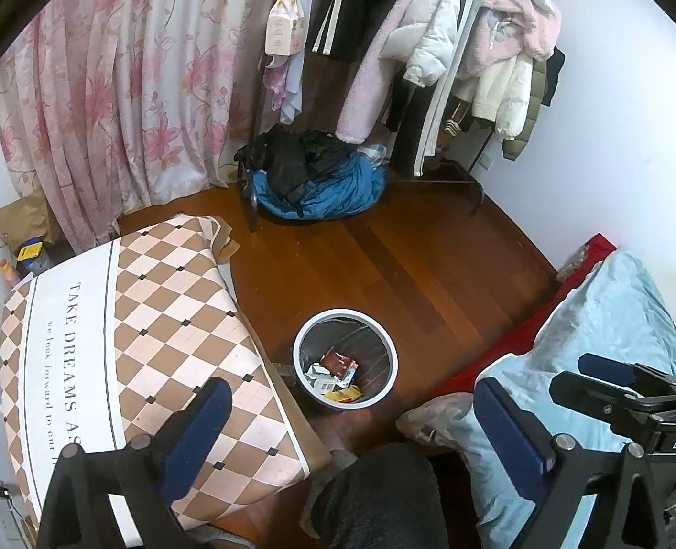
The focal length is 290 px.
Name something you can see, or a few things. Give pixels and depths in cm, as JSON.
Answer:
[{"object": "round white bin", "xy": [387, 346], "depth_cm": 68.4}, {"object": "checkered cloth", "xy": [157, 328], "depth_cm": 41.7}]

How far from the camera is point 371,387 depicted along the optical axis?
27.60 inches

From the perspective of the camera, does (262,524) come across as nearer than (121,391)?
No

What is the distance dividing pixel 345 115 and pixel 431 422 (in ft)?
3.339

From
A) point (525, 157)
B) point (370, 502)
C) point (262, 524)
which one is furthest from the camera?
point (525, 157)

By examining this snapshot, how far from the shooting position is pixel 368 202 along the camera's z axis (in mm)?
1297

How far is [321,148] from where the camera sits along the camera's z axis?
1080 millimetres

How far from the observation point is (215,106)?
92.8 centimetres

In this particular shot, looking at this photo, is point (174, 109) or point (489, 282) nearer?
point (174, 109)

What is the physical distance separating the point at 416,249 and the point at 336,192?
0.454 m

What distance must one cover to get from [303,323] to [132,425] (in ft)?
2.256

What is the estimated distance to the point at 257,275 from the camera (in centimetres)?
104.6

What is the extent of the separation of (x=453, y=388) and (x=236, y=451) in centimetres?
54.1

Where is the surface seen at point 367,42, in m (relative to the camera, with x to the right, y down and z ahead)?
(0.091, -0.808, 0.776)

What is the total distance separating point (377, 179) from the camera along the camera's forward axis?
1.263 meters

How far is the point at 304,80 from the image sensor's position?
43.44 inches

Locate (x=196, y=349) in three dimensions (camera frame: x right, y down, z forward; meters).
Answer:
(-0.225, 0.116, 0.415)

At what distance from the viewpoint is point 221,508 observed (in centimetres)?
28.0
